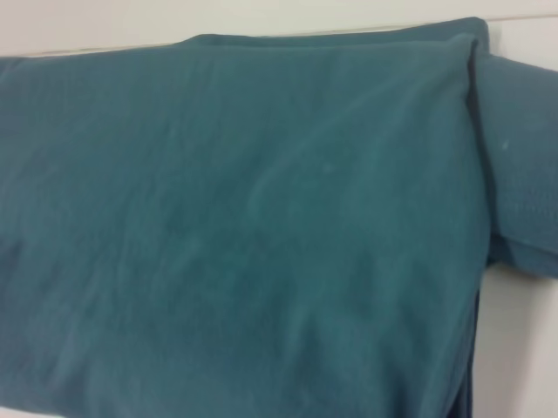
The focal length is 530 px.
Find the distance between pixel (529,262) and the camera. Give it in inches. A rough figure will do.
Approximately 9 inches.
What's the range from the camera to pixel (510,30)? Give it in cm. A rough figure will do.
I'd say 28 centimeters.
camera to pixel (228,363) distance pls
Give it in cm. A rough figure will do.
22 centimeters or so.
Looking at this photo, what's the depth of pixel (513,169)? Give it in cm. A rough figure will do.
23 centimeters, roughly.
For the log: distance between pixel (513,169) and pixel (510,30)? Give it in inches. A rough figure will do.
Somewhere around 4 inches.
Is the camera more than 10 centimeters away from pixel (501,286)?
Yes
